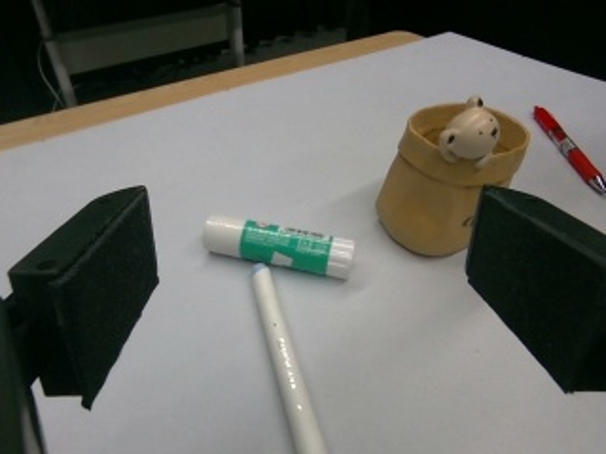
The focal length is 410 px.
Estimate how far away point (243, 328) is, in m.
0.235
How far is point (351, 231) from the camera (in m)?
0.297
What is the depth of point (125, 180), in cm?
34.2
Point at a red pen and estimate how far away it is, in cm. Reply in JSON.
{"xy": [570, 148], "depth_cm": 36.8}
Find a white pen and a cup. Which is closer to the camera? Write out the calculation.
White pen: at (288, 364), depth ≈ 21.1 cm
Cup: at (440, 190), depth ≈ 24.5 cm
Compare the depths: 21.1 < 24.5
Closer: white pen
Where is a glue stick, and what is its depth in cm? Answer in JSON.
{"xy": [277, 246], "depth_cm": 25.7}
